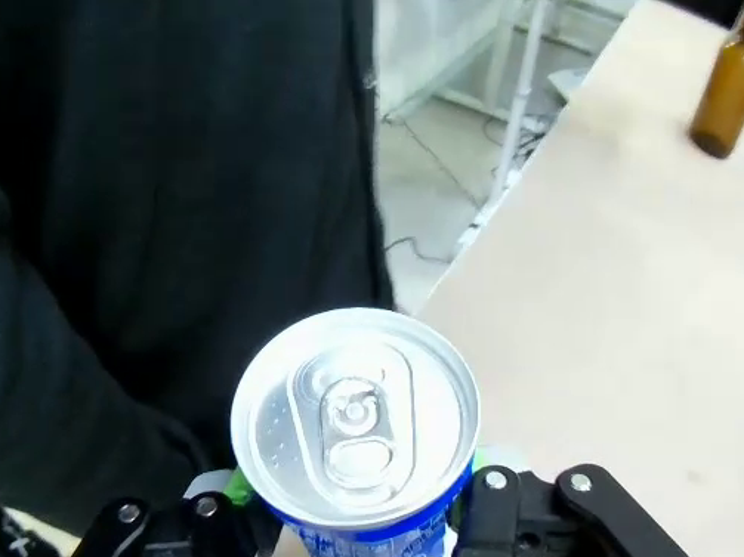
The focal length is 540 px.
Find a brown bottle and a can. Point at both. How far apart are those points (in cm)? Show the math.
Brown bottle: at (741, 64), depth ≈ 34.0 cm
Can: at (357, 407), depth ≈ 10.7 cm
Difference in the image plane ≈ 41.3 cm
Depth difference = 34.0 - 10.7 = 23.3 cm
Distance = √(difference in the image plane² + depth difference²) = √(41.3² + 23.3²) = 47.4 cm
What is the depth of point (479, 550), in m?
0.084
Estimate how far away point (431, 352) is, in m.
0.114
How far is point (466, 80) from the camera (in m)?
2.177
